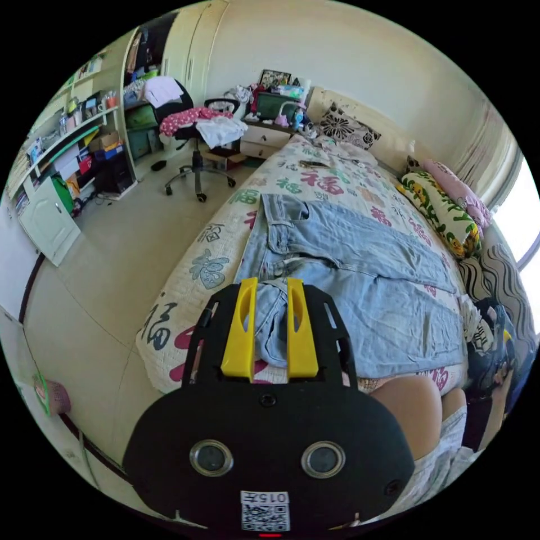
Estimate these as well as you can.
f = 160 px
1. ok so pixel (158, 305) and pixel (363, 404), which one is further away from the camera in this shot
pixel (158, 305)
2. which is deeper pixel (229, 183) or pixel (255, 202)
pixel (229, 183)
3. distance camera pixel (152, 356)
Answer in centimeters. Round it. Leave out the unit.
22
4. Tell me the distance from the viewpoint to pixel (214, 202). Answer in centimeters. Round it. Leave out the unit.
115
